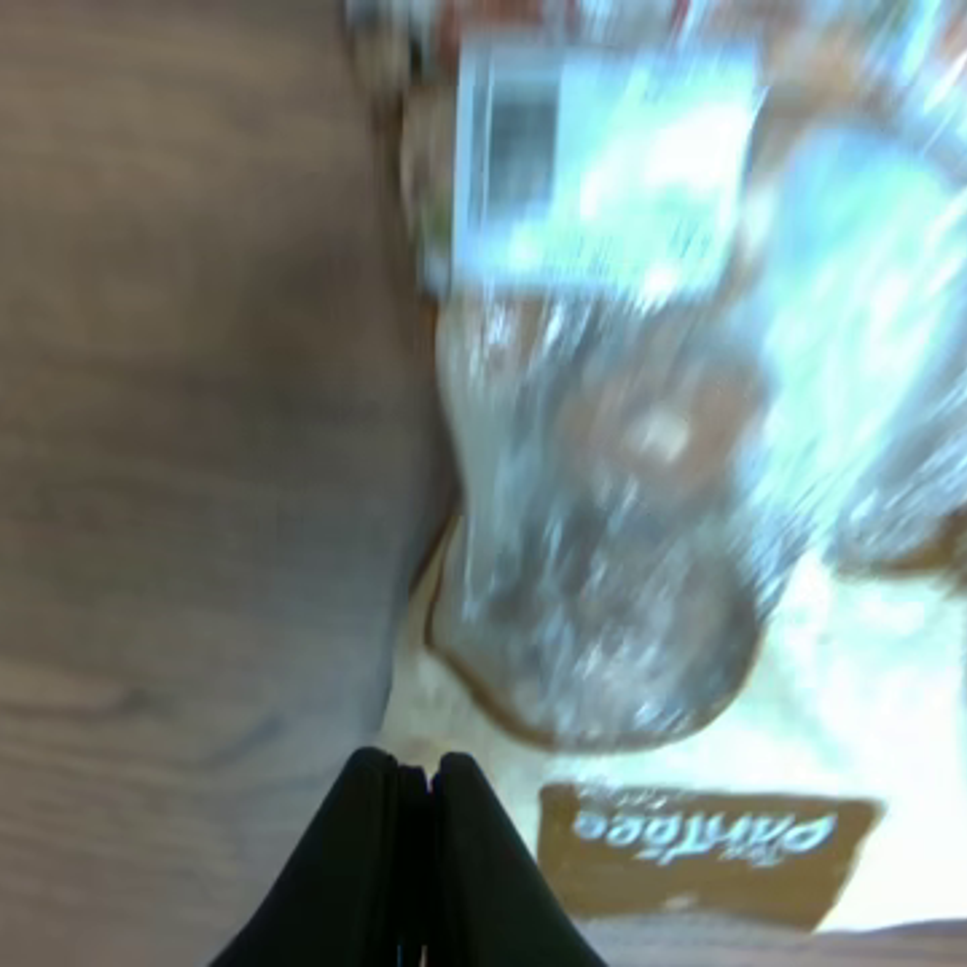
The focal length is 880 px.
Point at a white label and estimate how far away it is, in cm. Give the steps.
Position in the image: (603, 132)
Opposite edges: (458, 159), (742, 174)
Size in pixels = sqrt((742 - 458)^2 + (174 - 159)^2) = 284 px
Physical size ≈ 4.9 cm
Depth = focal length * physical size / size in pixels = 880 * 4.9 / 284 = 15.2 cm
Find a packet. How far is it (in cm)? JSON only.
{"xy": [793, 216], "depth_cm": 15.2}
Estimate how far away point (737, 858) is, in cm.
18.7
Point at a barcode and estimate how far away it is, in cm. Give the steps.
Position in the image: (519, 143)
Opposite edges: (511, 215), (528, 81)
Size in pixels = sqrt((528 - 511)^2 + (215 - 81)^2) = 135 px
Physical size ≈ 2.2 cm
Depth = focal length * physical size / size in pixels = 880 * 2.2 / 135 = 14.3 cm
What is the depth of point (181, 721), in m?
0.24
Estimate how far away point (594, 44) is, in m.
0.14
